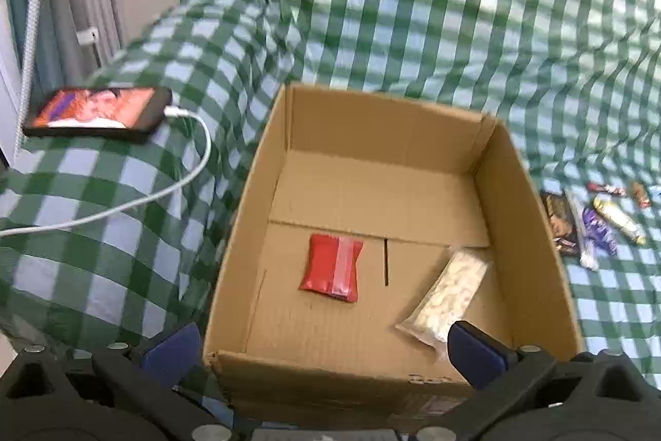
<question>In which direction, leftward or rightward from the camera, would a sideways sweep of the red pack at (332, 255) bring it into contact with the phone?</question>
<answer>leftward</answer>
<question>If you subtract the horizontal image position of the phone from that of the red pack, measured from the left edge, is the result positive?</question>
<answer>yes</answer>
